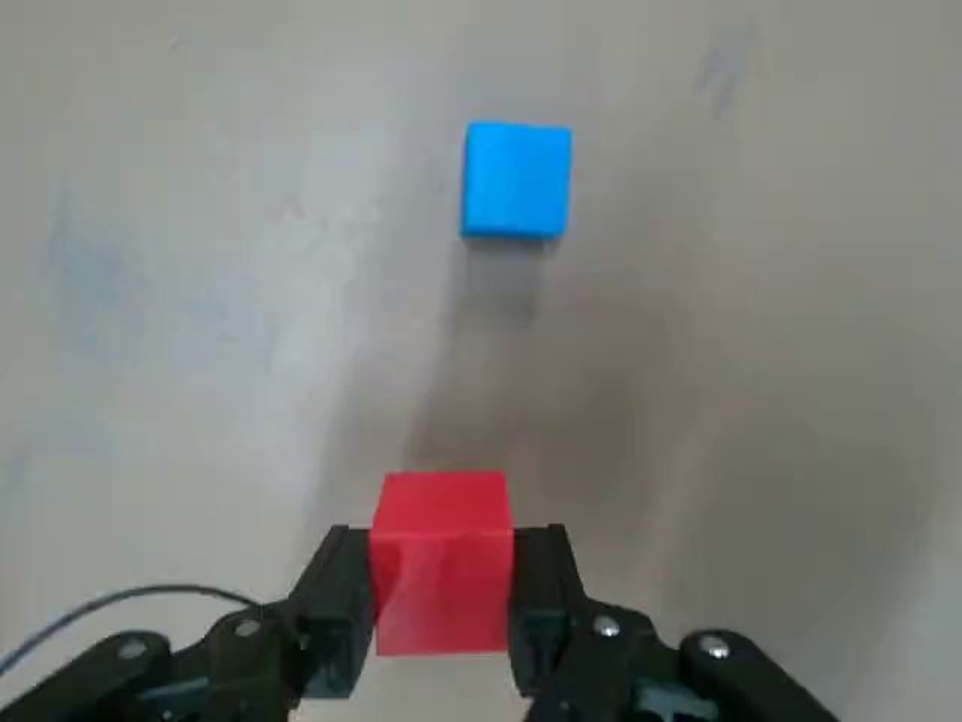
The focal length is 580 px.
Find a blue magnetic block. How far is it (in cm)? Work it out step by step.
Position in the image: (514, 179)
Edge pixels: (513, 241), (518, 126)
Size in the image = sqrt((518 - 513)^2 + (241 - 126)^2) = 115 px
Real size ≈ 3.8 cm
Depth = focal length * real size / size in the image = 580 * 3.8 / 115 = 19.2 cm
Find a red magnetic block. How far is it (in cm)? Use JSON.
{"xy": [439, 561], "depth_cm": 12.7}
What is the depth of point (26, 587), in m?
0.231
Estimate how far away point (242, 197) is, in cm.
22.0
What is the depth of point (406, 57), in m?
0.219
